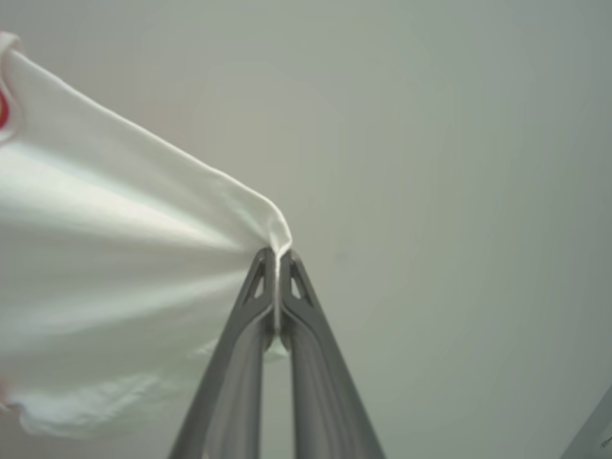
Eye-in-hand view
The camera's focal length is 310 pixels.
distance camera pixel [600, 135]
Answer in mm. around 243 millimeters
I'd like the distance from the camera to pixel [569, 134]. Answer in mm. around 238 millimeters
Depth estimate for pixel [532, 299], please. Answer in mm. around 266 millimeters
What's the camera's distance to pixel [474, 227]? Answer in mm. around 259 millimeters
